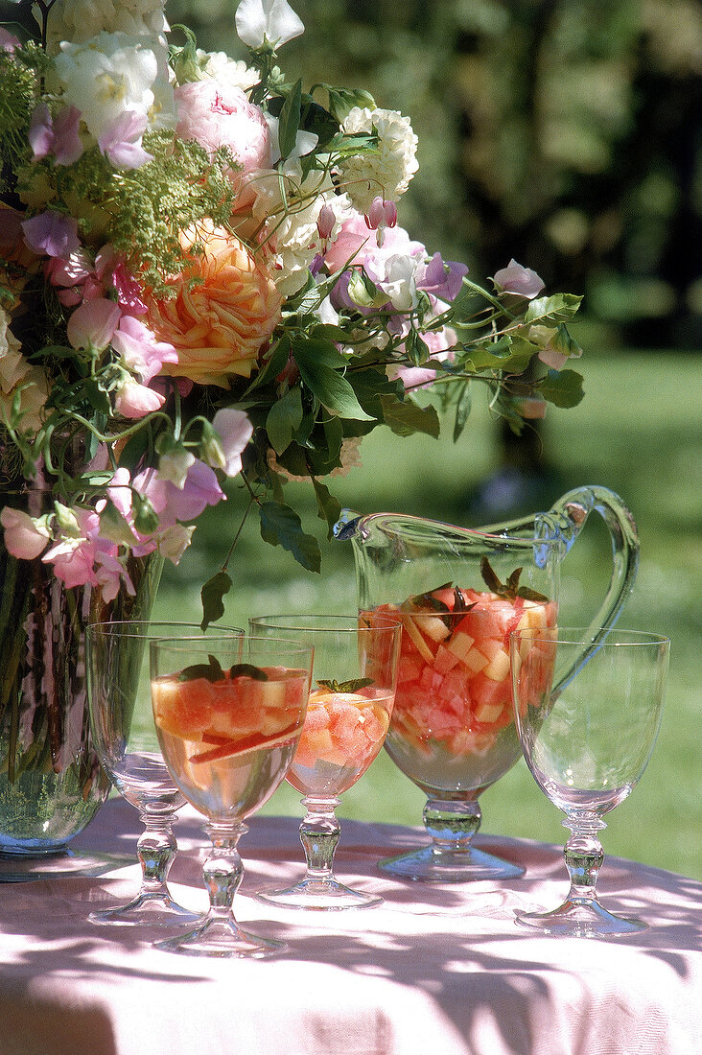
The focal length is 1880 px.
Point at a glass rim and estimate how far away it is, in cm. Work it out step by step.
Location: (242, 639)
Opposite edges: (149, 643), (314, 646)
Size in pixels = √((314 - 149)² + (646 - 643)²) = 165 px
True size ≈ 8.5 cm
Distance = focal length × true size / size in pixels = 1880 × 8.5 / 165 = 96.8 cm
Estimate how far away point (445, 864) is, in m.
1.172
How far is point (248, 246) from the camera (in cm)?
107.4
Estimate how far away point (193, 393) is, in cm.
110.8
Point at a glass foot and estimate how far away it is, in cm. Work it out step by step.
Location: (449, 865)
Opposite edges: (378, 864), (524, 869)
Size in pixels = √((524 - 378)² + (869 - 864)²) = 146 px
True size ≈ 9.1 cm
Distance = focal length × true size / size in pixels = 1880 × 9.1 / 146 = 117.2 cm
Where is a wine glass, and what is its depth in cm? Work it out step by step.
Location: (227, 759)
Opposite edges: (221, 955), (230, 642)
Size in pixels = √((230 - 221)² + (955 - 642)²) = 313 px
True size ≈ 16.0 cm
Distance = focal length × true size / size in pixels = 1880 × 16.0 / 313 = 96.1 cm
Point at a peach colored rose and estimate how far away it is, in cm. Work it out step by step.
Location: (218, 313)
Opposite edges: (197, 382), (237, 239)
Size in pixels = √((237 - 197)² + (382 - 239)²) = 148 px
True size ≈ 8.3 cm
Distance = focal length × true size / size in pixels = 1880 × 8.3 / 148 = 105.4 cm
